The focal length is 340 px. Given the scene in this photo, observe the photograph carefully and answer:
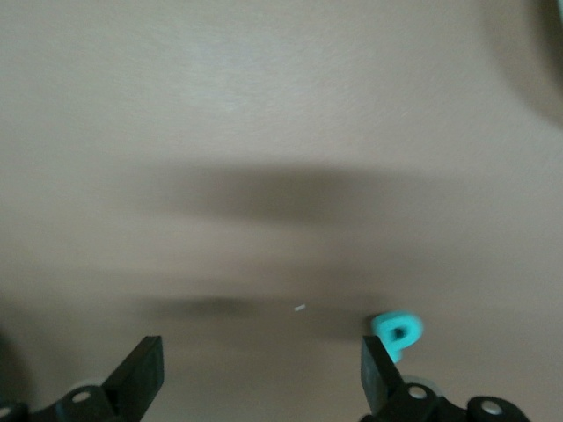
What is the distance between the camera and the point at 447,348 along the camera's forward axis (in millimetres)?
216

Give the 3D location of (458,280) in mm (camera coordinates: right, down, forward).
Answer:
(106, 40, 206)

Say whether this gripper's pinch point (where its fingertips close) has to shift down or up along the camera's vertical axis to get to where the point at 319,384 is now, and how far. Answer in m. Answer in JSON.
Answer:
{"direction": "down", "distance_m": 0.048}

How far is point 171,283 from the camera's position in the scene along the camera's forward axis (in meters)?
0.202

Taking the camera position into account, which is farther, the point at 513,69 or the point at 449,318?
the point at 449,318

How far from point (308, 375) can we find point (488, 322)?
11.9cm

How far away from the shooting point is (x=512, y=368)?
221mm

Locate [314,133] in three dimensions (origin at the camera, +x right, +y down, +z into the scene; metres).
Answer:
(0.016, -0.044, 0.184)

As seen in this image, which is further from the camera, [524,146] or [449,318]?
[449,318]

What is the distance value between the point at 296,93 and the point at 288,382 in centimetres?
17.7

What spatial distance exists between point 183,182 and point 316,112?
8.2 centimetres

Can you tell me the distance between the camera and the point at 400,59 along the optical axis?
177 millimetres

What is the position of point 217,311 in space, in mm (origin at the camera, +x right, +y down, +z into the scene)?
(-40, 59, 207)

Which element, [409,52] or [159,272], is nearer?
[409,52]

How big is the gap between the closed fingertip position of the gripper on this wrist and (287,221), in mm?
67

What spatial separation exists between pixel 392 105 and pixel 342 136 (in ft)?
0.102

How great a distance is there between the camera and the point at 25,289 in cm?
20.1

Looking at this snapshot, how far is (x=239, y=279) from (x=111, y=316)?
0.271 ft

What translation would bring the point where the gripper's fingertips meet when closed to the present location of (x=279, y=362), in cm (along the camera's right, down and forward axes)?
(0.7, 3.2, 5.2)

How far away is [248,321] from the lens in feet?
0.685

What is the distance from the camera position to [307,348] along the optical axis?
0.702 ft

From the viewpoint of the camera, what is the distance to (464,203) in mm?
195

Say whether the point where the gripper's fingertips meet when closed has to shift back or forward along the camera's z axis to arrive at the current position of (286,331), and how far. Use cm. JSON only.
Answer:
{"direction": "forward", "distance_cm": 4.7}

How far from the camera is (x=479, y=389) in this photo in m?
0.224

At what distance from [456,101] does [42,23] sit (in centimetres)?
21.7
